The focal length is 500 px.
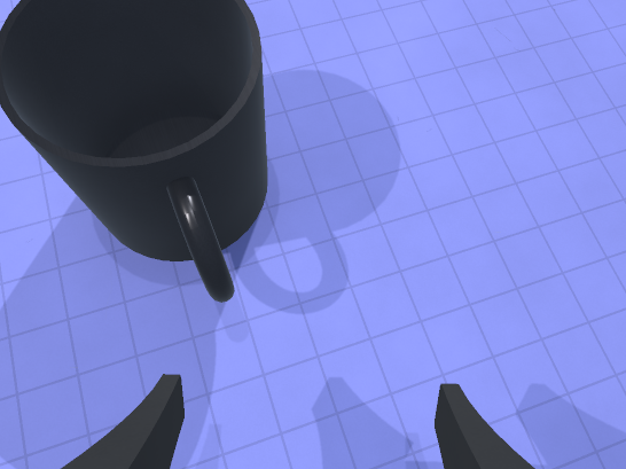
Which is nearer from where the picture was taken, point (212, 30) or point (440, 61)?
point (212, 30)

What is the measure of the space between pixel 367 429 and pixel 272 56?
0.21 m

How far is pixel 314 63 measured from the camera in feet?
0.96

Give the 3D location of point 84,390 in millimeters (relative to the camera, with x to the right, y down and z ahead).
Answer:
(-102, 70, 223)

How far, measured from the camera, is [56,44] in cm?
19.4

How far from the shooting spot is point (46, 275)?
0.24 metres

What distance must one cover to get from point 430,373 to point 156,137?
183mm

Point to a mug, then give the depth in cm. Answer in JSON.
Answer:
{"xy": [145, 94], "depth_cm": 25.3}

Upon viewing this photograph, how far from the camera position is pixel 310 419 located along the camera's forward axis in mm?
225

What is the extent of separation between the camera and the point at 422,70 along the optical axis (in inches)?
11.60

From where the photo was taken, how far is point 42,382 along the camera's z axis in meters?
0.22

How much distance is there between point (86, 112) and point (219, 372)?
0.439 feet

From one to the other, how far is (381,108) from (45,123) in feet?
0.56

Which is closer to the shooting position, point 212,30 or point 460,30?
point 212,30

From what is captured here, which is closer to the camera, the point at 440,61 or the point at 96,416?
the point at 96,416

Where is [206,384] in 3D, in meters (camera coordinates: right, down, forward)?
(-0.048, 0.068, 0.227)

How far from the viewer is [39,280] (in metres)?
0.24

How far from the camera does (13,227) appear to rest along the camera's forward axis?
0.25 meters
